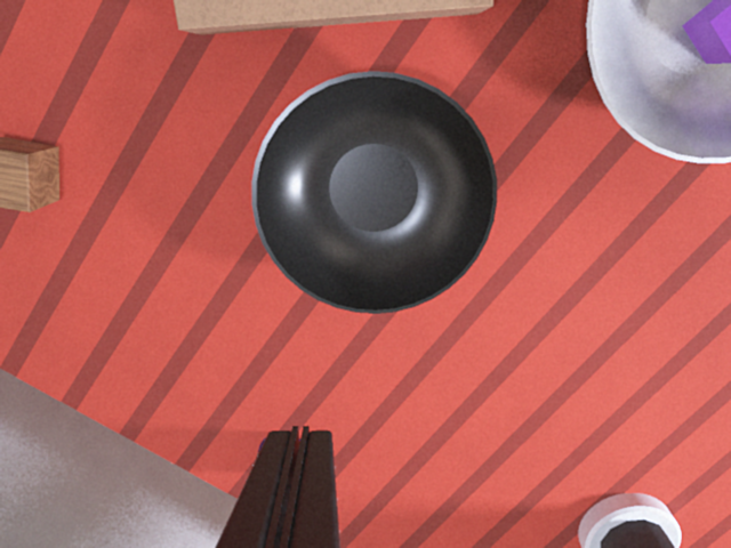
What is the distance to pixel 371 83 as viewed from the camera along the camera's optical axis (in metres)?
0.358

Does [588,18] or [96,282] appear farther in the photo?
[96,282]

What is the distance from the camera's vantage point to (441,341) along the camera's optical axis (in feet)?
1.515

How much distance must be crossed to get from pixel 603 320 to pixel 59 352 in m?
0.464

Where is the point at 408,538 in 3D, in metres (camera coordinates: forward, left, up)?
(0.538, -0.043, -0.263)

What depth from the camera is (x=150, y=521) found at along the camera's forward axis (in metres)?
0.666

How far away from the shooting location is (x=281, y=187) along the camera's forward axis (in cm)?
39.4

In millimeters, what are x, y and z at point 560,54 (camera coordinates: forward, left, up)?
(382, -137, 155)

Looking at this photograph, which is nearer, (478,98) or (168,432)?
(478,98)

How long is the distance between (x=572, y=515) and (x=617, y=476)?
59 millimetres

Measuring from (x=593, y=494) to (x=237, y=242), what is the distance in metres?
0.407

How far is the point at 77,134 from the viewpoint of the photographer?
40.3cm

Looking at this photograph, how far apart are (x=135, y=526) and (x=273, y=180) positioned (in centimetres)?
49.8

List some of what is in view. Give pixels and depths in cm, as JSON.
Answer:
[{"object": "cube", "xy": [27, 175], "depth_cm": 37.3}, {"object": "bowl", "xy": [374, 192], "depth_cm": 41.3}]

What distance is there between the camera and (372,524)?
20.96 inches

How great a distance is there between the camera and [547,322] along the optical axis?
45.5cm

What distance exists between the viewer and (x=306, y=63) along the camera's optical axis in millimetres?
385

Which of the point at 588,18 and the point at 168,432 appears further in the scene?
the point at 168,432
